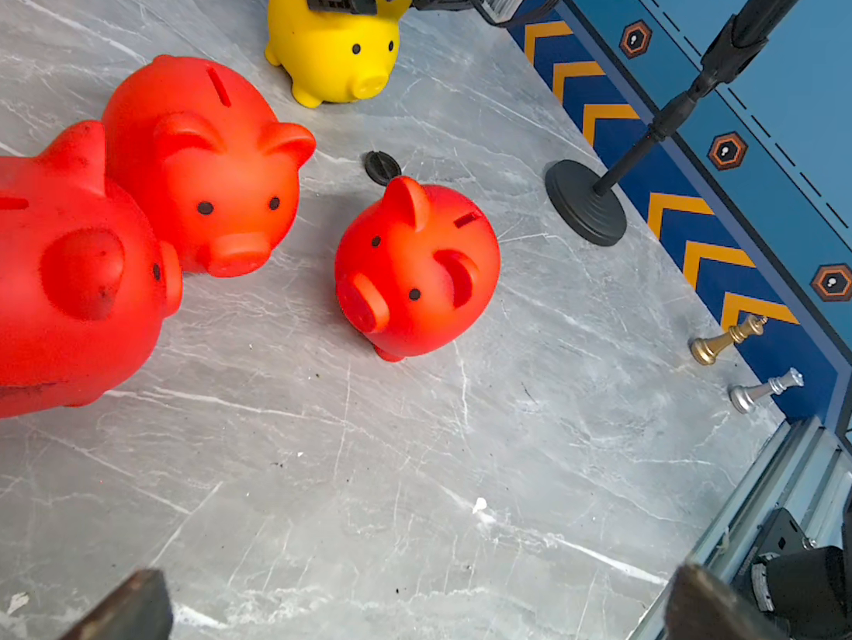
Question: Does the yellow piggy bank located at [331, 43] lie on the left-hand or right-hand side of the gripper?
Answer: Left.

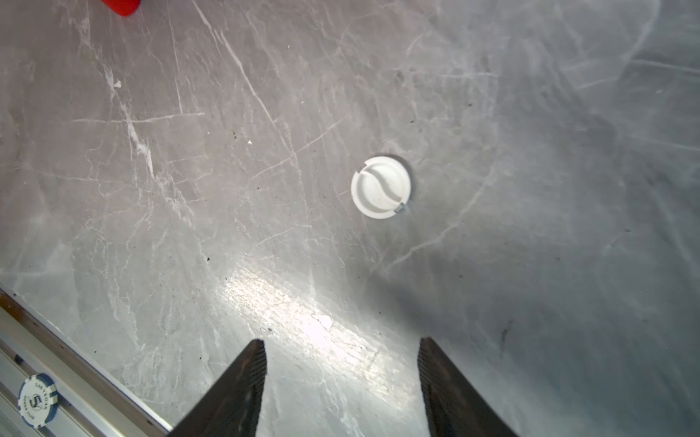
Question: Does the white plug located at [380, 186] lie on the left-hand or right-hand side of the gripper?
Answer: Right.

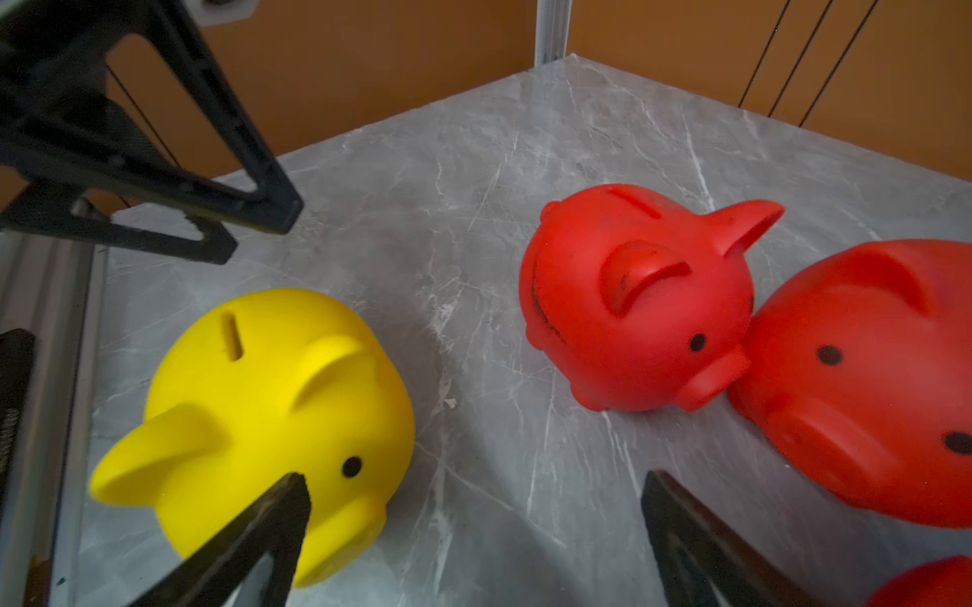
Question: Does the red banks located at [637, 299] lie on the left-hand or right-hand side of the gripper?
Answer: Right.

